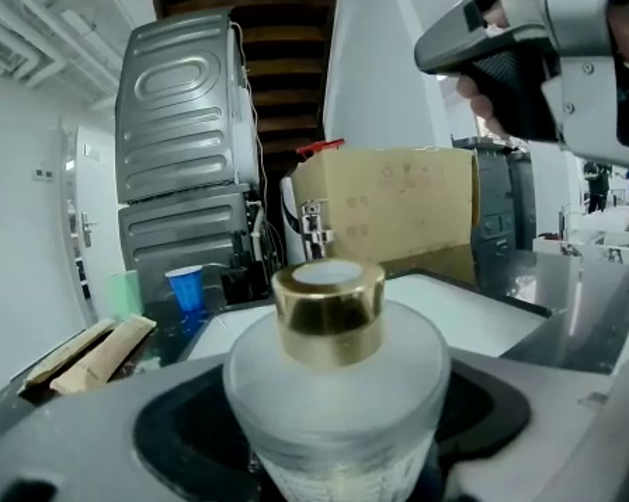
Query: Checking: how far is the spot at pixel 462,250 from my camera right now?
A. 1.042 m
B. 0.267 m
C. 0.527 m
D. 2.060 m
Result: C.
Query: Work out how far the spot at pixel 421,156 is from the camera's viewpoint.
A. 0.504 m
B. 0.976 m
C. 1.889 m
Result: A.
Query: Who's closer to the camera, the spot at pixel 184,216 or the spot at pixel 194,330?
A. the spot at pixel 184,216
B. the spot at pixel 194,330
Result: B.
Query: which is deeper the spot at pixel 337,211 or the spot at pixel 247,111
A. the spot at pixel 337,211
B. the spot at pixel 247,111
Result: B.
